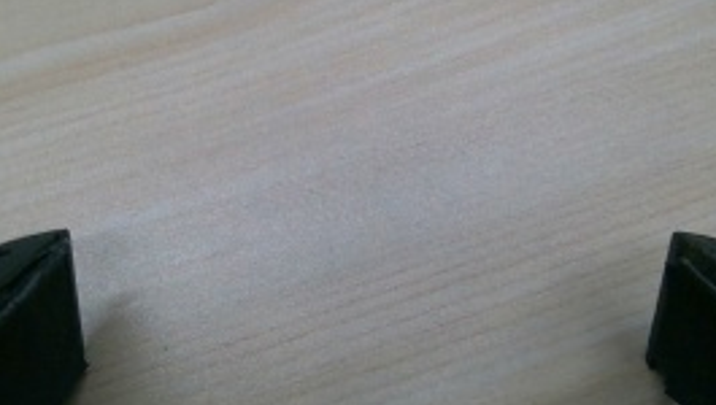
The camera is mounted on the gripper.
So is the surface at (x=374, y=101) further from the camera than 0.24 metres, would you say?
Answer: No.
Quick one: depth of the surface at (x=336, y=382) (m)?
Answer: 0.096 metres.
Which has the larger depth value, the surface at (x=520, y=301) or the surface at (x=263, y=22)?
Answer: The surface at (x=263, y=22).
Any idea how far the surface at (x=336, y=382) is from the surface at (x=436, y=368) (m)?
Answer: 0.017 metres.
